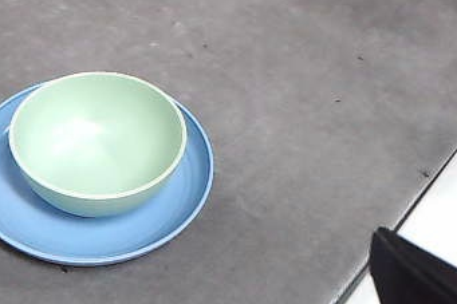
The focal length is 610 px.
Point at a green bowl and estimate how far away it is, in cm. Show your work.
Position in the image: (98, 138)
Endpoints: (10, 144), (185, 144)
Apparent size = 185 - 10 = 175 px
Physical size ≈ 13.6 cm
Distance = focal length · physical size / apparent size = 610 · 13.6 / 175 = 47.4 cm
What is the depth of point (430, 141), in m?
0.559
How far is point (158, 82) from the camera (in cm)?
60.0
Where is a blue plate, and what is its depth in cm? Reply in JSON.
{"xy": [44, 232], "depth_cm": 45.9}
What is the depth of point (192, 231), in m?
0.474
